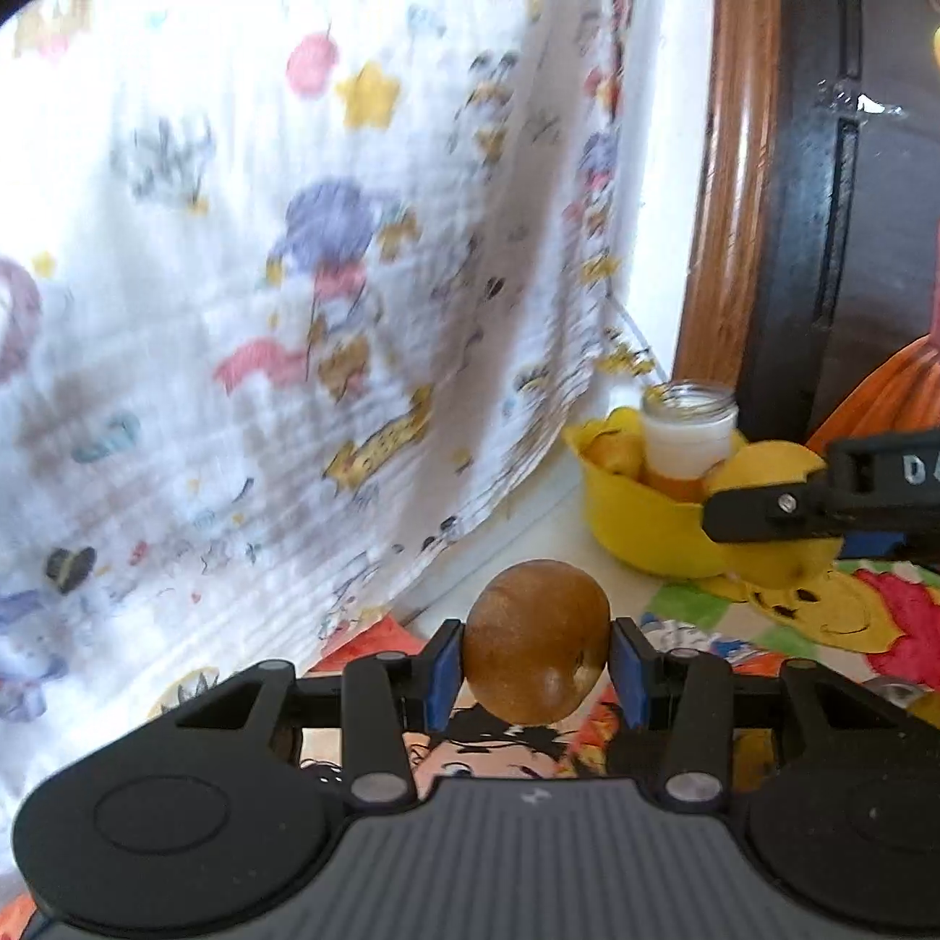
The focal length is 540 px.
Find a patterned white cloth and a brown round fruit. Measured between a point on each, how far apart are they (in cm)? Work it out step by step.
Patterned white cloth: at (280, 269), depth ~ 15.1 cm
Brown round fruit: at (538, 625), depth ~ 13.2 cm
Gap in the image plane ~ 13.7 cm
Depth gap = 15.1 - 13.2 = 1.9 cm
Straight-line distance = sqrt(gap in the image plane**2 + depth gap**2) = sqrt(13.7**2 + 1.9**2) = 13.8 cm
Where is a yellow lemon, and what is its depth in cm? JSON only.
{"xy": [767, 461], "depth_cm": 19.0}
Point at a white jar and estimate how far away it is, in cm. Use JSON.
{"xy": [690, 422], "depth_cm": 40.6}
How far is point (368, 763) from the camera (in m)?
0.064
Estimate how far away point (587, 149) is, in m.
0.344
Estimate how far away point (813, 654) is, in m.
0.377
